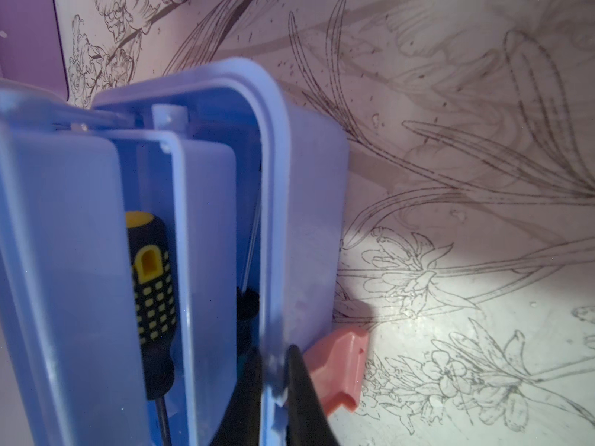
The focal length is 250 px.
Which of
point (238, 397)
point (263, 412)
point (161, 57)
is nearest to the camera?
point (238, 397)

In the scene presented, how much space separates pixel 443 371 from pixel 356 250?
6.8 centimetres

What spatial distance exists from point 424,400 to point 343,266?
7.6cm

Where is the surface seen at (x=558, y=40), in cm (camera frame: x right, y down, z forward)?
(8.7, -5.8, 9.3)

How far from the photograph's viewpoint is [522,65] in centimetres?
9.8

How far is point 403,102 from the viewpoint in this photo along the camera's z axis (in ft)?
0.391

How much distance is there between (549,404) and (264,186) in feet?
0.468

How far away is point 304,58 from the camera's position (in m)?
0.138

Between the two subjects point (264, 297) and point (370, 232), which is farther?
point (370, 232)

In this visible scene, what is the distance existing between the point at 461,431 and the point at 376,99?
0.520 ft

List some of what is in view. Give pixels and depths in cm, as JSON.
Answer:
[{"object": "pink latch", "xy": [341, 367], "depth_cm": 13.5}]

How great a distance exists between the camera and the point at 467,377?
12.9cm

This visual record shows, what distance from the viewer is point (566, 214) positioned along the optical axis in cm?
10.1

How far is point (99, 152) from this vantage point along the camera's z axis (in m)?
0.068

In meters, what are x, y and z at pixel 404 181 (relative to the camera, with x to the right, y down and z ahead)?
(0.050, -0.019, 0.125)

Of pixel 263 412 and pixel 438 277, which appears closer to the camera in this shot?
pixel 263 412

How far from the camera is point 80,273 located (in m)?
0.071

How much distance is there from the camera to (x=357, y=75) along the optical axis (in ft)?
0.415
